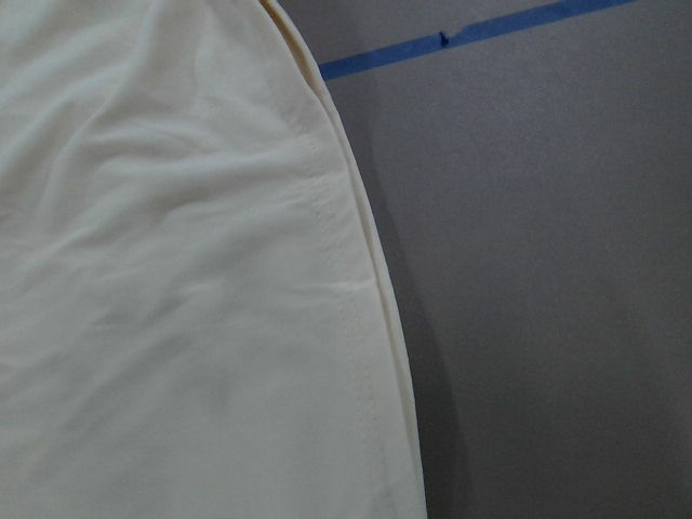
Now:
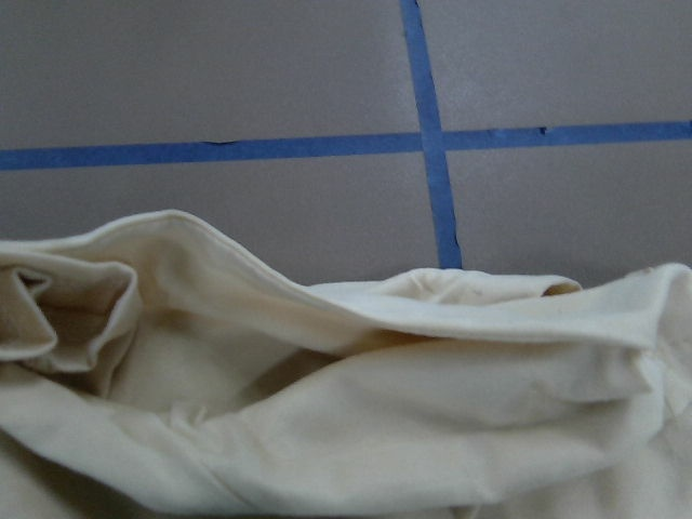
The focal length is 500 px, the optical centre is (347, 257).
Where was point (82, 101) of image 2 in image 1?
out of view
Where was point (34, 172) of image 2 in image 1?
out of view
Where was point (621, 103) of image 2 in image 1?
[372, 30]
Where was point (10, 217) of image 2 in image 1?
out of view
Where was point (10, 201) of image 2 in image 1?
out of view
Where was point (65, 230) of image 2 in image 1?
out of view
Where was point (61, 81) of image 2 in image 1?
out of view
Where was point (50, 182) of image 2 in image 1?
out of view
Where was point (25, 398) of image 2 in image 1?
out of view
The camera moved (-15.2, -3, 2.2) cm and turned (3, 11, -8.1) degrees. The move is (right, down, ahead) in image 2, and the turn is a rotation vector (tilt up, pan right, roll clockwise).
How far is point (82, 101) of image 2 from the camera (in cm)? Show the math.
Same point in image 1: out of view, so can't triangulate
Depth: about 22.7 cm
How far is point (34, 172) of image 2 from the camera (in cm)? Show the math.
Same point in image 1: out of view, so can't triangulate
Depth: about 21.5 cm
